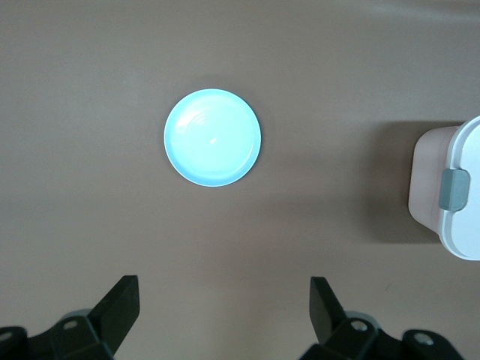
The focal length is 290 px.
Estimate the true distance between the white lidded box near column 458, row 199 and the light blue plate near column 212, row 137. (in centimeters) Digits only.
42.6
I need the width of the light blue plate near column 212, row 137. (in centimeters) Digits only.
18.7
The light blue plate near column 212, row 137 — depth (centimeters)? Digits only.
56.6
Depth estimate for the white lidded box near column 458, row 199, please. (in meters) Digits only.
0.445
